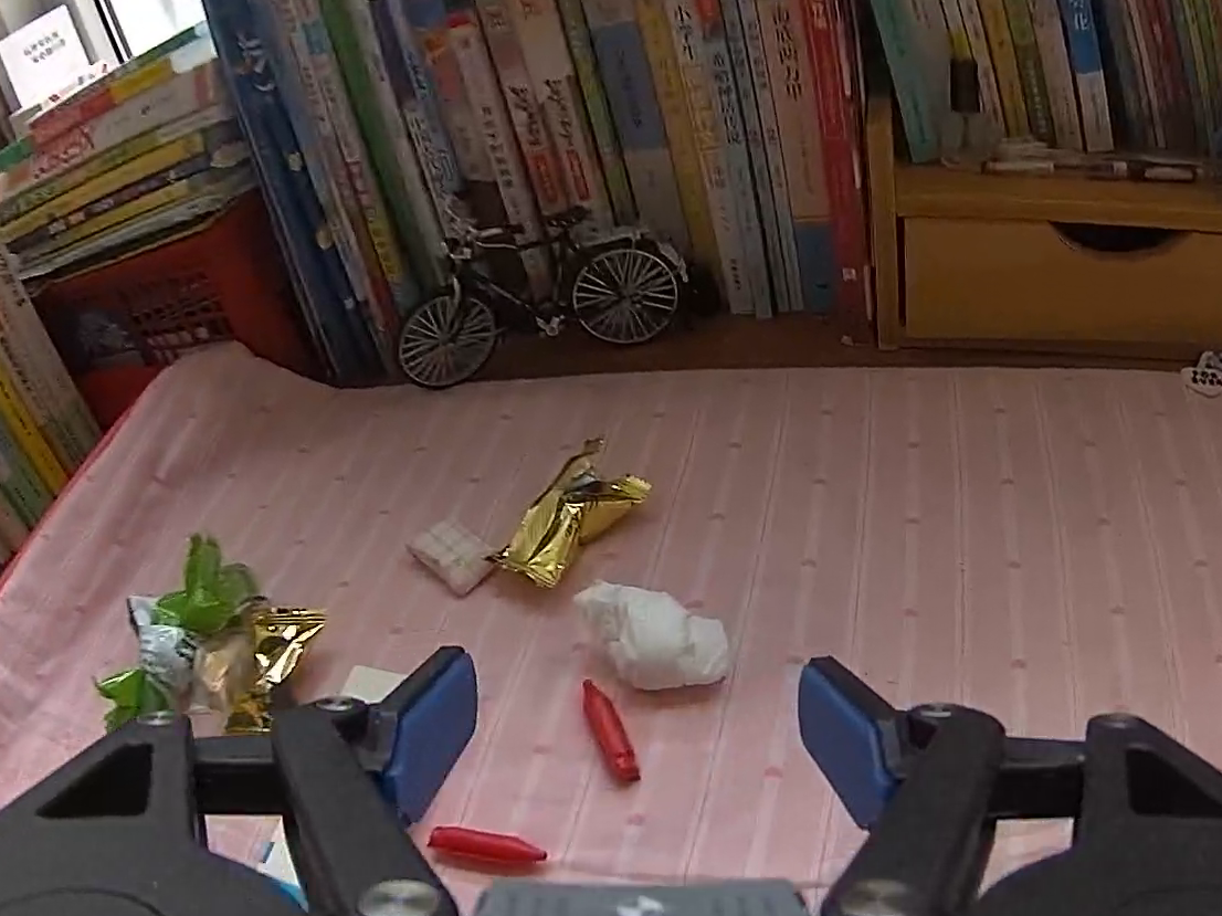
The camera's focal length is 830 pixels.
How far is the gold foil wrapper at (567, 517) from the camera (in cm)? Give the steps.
True size: about 3.0 cm
Edge pixels: (543, 493), (590, 541)
Apparent size = sqrt((590 - 543)^2 + (541 - 493)^2) = 67 px
Depth = focal length * true size / apparent size = 830 * 3.0 / 67 = 37.2 cm
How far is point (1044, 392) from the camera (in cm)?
38.7
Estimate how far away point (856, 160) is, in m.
0.378
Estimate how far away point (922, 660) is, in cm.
29.9
